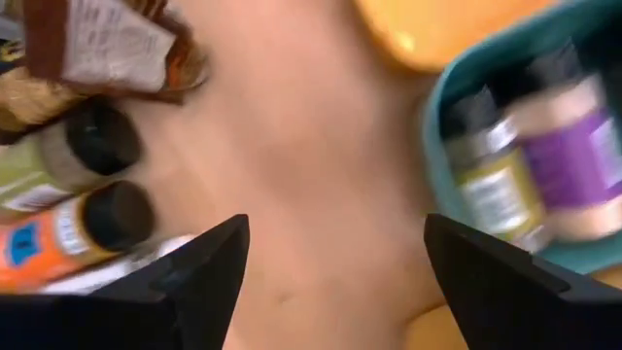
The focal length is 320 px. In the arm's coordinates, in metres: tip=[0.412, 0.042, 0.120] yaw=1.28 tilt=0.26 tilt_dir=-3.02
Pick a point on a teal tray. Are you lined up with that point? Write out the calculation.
Teal tray: at (530, 166)
Spot straight below the gripper: (342, 181)
Gap right in the picture ≈ 0.112 m
Gap up in the picture ≈ 0.015 m
Picture right, in the arm's axes = (cos(yaw), sin(yaw)) = (cos(1.28), sin(1.28)) = (0.287, 0.958)
Picture up, in the arm's axes = (-sin(yaw), cos(yaw)) = (-0.958, 0.287)
Move = gap right * picture right + gap up * picture up = 0.112 * (0.287, 0.958) + 0.015 * (-0.958, 0.287) = (0.018, 0.112) m
Goal = tip + move = (0.412, 0.042) + (0.018, 0.112) = (0.430, 0.154) m
Length of the move = sqrt(0.018^2 + 0.112^2) = 0.113 m
Lined up (within 0.02 m)? 0.113 >= 0.02, so no
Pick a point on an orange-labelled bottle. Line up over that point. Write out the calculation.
Orange-labelled bottle: at (58, 238)
Spot straight below the gripper: (342, 181)
Gap right in the picture ≈ -0.178 m
Gap up in the picture ≈ -0.031 m
Picture right, in the arm's axes = (cos(yaw), sin(yaw)) = (cos(1.28), sin(1.28)) = (0.287, 0.958)
Picture up, in the arm's axes = (-sin(yaw), cos(yaw)) = (-0.958, 0.287)
Move = gap right * picture right + gap up * picture up = -0.178 * (0.287, 0.958) + (-0.031) * (-0.958, 0.287) = (-0.021, -0.179) m
Goal = tip + move = (0.412, 0.042) + (-0.021, -0.179) = (0.391, -0.137) m
Length of the move = sqrt((-0.021)^2 + (-0.179)^2) = 0.180 m
Lined up to begin with (within 0.02 m)? 0.180 >= 0.02, so no
